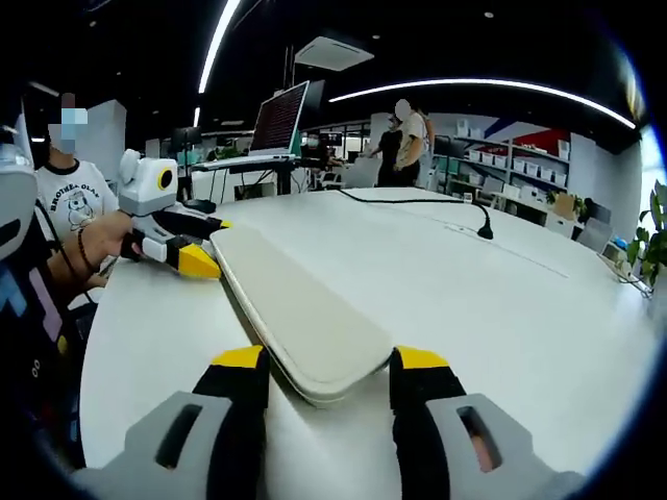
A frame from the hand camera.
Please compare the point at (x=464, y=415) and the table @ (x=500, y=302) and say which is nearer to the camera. The point at (x=464, y=415)
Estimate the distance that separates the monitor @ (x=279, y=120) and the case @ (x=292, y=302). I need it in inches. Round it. About 26 inches
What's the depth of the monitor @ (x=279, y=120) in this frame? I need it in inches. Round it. About 24 inches
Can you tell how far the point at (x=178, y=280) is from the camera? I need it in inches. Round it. About 8 inches
